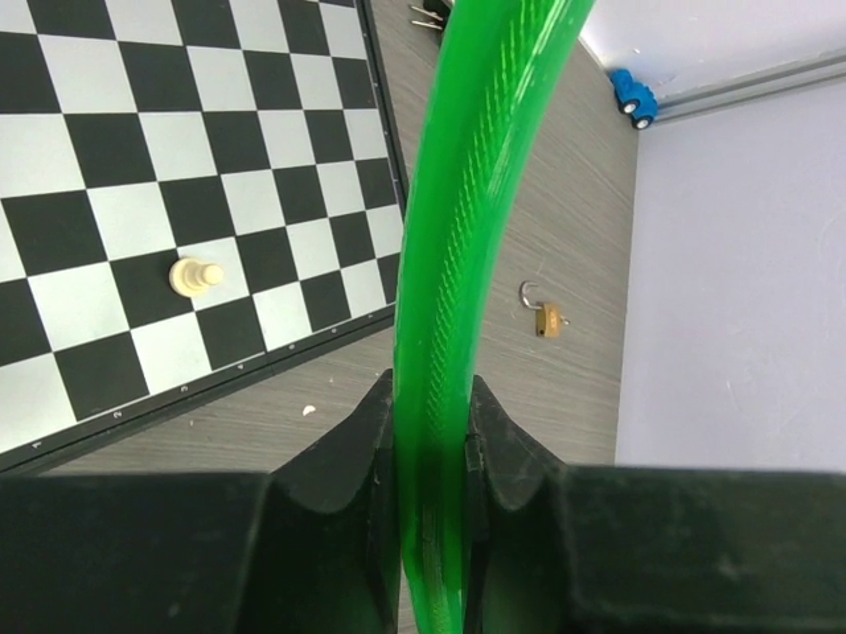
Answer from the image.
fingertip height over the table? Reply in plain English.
The tips are 225 mm up.
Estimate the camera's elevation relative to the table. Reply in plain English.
It's 325 mm up.
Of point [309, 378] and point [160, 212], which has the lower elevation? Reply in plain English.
It's point [309, 378].
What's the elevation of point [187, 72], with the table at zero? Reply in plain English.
It's 21 mm up.
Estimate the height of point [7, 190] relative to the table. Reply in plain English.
It's 21 mm up.
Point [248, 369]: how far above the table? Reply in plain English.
Its height is 20 mm.
